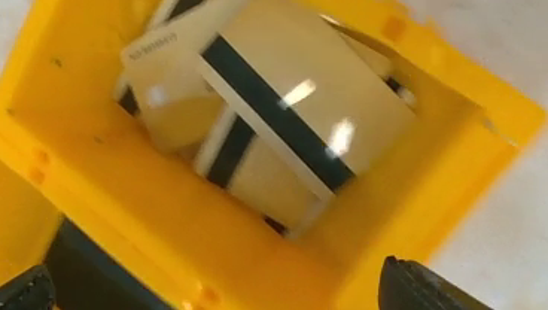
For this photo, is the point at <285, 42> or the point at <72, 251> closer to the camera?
The point at <285, 42>.

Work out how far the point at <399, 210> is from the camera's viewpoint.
9.4 inches.

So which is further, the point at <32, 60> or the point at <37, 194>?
The point at <37, 194>.

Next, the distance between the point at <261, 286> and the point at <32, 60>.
5.0 inches.

